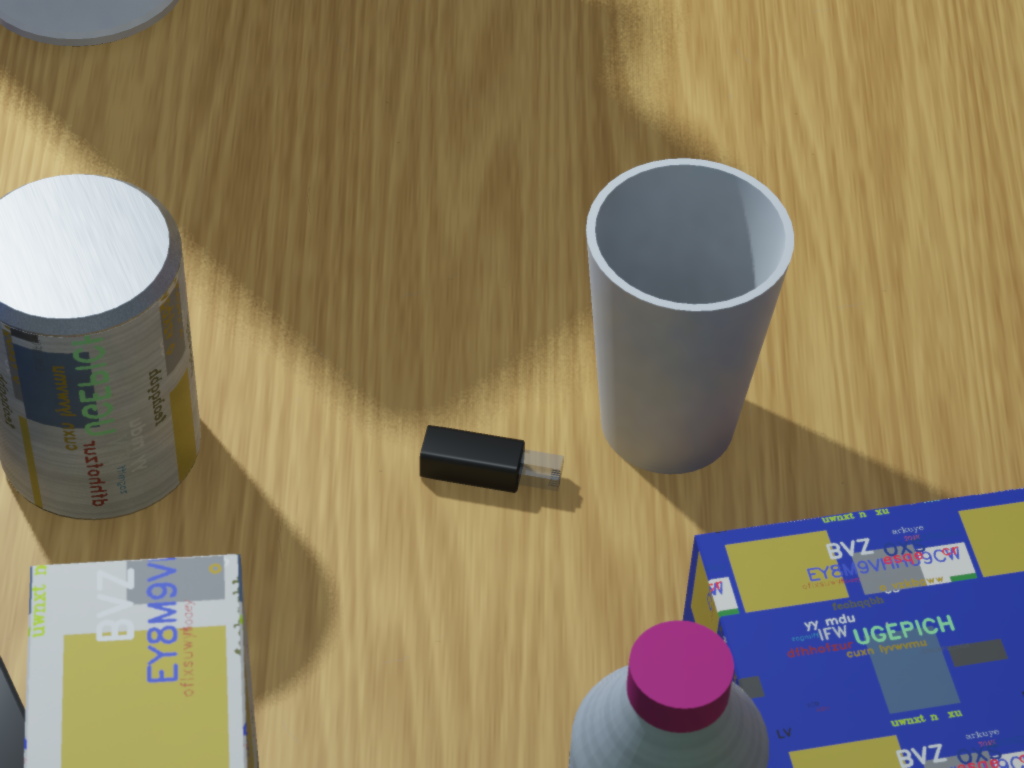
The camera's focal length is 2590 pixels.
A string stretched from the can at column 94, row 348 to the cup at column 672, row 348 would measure 7.7 inches.
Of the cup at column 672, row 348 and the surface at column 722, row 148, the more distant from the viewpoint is the surface at column 722, row 148.
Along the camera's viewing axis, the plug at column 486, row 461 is 37.0 inches out.
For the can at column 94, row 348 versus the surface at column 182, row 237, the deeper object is the surface at column 182, row 237.
